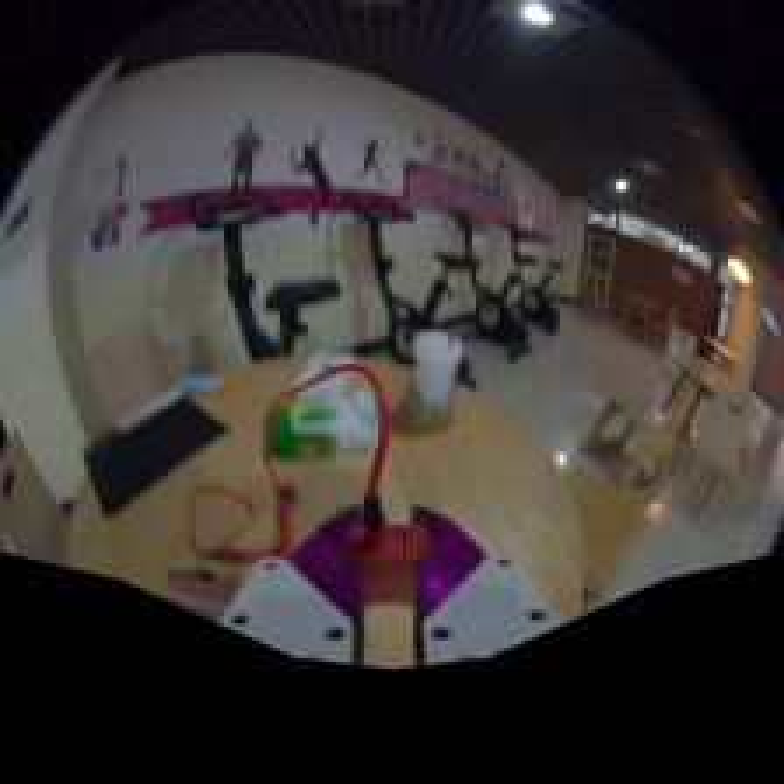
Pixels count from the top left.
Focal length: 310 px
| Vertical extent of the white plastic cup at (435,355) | 15.0 cm |
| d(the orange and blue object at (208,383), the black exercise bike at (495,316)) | 295.4 cm |
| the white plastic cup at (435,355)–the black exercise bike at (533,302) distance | 408.3 cm |
